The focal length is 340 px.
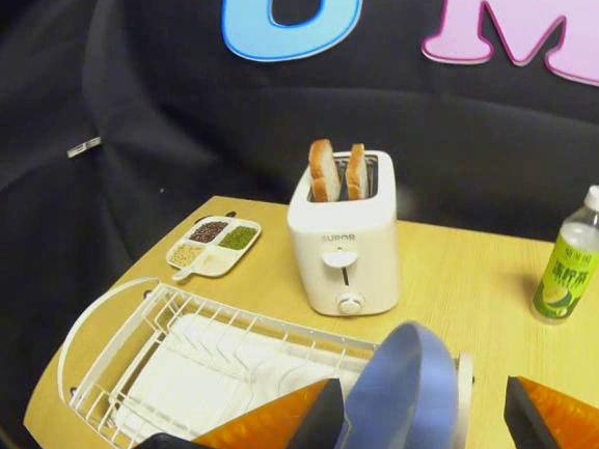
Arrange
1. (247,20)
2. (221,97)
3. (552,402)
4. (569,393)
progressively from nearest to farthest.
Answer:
(552,402)
(569,393)
(247,20)
(221,97)

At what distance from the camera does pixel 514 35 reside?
366 millimetres

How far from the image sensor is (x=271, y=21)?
50.8 centimetres

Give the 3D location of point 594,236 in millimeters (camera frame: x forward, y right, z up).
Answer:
(249, 293, -10)

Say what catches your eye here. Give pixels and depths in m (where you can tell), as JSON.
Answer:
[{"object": "boxy white toaster", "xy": [345, 239], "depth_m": 0.337}, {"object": "table", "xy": [474, 276], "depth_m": 0.435}, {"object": "green label", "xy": [574, 260], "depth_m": 0.267}, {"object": "white wire dish rack", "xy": [173, 359]}, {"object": "blue plate", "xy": [392, 441]}]

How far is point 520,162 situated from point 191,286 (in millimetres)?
596

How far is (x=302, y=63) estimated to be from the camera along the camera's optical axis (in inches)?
21.16

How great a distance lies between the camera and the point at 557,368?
0.27 m

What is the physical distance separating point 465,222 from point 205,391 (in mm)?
548

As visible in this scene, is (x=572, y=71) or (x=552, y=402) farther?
(x=572, y=71)

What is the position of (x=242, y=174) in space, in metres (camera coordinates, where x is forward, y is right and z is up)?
(0.748, -0.133, 0.124)

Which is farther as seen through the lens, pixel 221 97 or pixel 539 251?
pixel 221 97

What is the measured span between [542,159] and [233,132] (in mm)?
595

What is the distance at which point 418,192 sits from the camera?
59.2 cm

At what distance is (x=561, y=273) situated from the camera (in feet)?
0.94

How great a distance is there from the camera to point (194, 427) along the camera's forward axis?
301 millimetres

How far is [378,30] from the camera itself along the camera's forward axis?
454 mm

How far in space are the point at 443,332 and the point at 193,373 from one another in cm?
31.9
